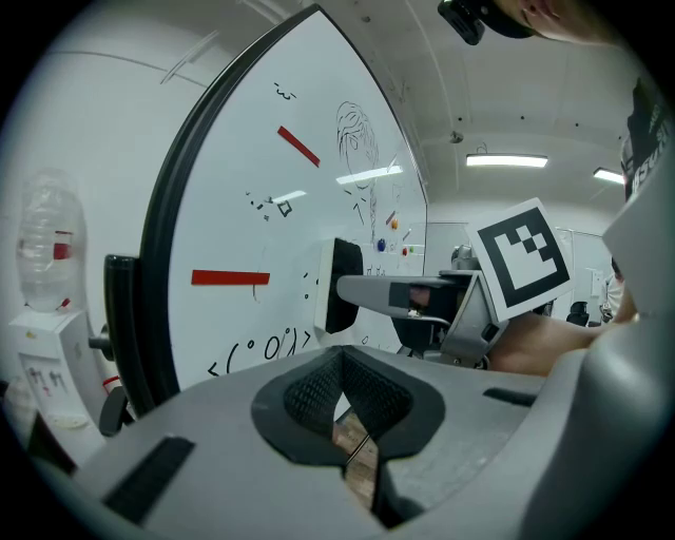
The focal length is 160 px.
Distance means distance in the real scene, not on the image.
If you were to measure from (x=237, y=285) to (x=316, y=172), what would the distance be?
15.3 centimetres

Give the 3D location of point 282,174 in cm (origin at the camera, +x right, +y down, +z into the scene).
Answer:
(-5.6, -9.2, 13.8)

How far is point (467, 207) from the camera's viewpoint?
2466 millimetres

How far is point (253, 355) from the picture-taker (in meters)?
0.13

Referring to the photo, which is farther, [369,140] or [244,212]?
[369,140]

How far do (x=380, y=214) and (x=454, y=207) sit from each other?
3319 mm

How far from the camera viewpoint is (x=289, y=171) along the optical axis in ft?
0.47

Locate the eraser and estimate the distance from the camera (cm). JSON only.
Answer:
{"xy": [340, 259], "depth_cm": 18.9}

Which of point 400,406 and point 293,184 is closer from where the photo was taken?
point 400,406

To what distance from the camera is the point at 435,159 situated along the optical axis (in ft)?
7.53

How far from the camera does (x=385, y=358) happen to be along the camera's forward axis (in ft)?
0.28

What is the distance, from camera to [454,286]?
3.85 inches

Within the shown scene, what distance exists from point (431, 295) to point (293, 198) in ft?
0.51

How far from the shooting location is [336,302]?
18.7 cm

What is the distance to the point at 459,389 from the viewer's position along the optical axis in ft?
0.15

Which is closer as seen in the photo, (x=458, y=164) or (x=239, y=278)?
(x=239, y=278)

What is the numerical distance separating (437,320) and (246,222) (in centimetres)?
16.8

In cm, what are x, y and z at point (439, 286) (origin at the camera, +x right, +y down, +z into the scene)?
(7.1, 1.2, 10.3)
